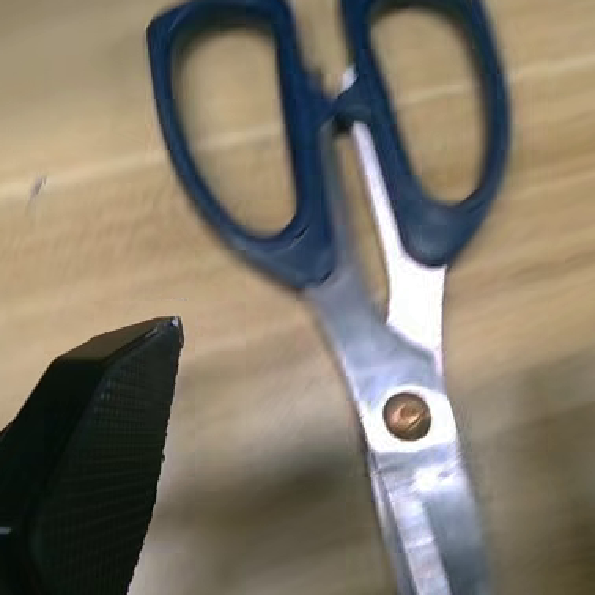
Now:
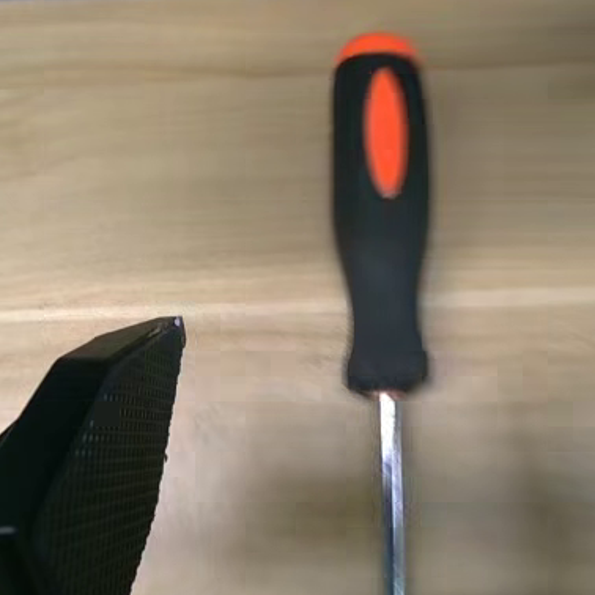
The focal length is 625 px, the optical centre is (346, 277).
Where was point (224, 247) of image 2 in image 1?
out of view
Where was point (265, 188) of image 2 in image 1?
out of view
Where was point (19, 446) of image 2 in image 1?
on the gripper
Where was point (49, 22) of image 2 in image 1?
out of view
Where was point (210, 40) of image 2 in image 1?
out of view
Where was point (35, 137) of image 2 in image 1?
out of view
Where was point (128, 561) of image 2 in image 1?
on the gripper
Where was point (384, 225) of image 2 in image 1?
out of view
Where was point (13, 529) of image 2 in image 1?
on the gripper
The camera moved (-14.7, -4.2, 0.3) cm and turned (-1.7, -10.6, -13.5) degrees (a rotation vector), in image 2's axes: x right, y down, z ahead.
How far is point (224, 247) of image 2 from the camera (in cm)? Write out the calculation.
Same point in image 1: out of view, so can't triangulate
Depth by eye ~ 16.8 cm
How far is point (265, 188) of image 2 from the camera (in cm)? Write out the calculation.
Same point in image 1: out of view, so can't triangulate
Depth by eye ~ 17.2 cm
